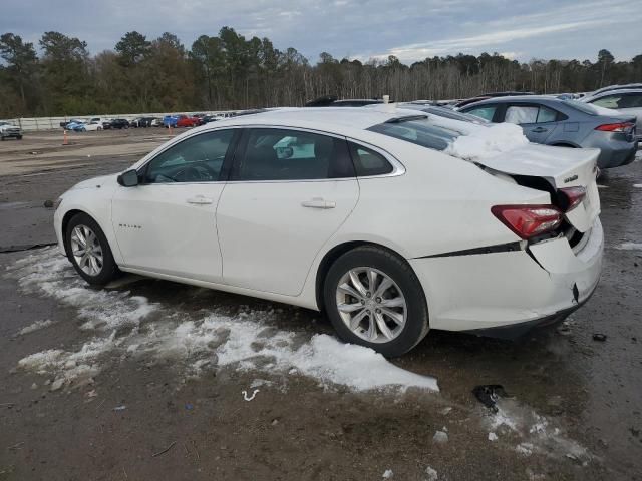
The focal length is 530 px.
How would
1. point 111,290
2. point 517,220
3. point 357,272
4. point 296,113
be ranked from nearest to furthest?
point 517,220 < point 357,272 < point 296,113 < point 111,290

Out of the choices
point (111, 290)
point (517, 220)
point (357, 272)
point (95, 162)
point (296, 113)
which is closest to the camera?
point (517, 220)

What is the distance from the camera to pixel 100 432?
2.96 meters

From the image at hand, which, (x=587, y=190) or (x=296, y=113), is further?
(x=296, y=113)

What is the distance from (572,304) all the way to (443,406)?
95 centimetres

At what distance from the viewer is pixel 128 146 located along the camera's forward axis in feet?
98.2

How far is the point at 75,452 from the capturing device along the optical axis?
280 centimetres

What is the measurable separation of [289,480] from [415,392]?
0.99 metres

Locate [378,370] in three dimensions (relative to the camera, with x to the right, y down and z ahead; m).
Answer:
(0.37, 0.83, 3.36)

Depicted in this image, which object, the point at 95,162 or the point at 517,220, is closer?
the point at 517,220

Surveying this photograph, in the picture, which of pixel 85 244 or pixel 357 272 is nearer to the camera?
pixel 357 272

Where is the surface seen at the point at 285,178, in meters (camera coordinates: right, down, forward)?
(-0.26, -0.45, 3.80)

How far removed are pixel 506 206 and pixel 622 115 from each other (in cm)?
741

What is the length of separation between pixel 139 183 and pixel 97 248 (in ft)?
3.20

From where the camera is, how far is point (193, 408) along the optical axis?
10.2 ft

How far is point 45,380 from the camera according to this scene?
3527 mm

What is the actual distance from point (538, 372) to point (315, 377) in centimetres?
140

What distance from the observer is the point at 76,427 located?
3014 millimetres

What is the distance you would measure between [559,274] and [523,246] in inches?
11.3

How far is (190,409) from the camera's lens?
3117 mm

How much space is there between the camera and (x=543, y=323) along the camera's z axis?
9.91 feet

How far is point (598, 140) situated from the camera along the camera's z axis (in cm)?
859

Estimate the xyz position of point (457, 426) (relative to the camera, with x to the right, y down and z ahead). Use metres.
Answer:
(0.73, 0.99, 2.81)
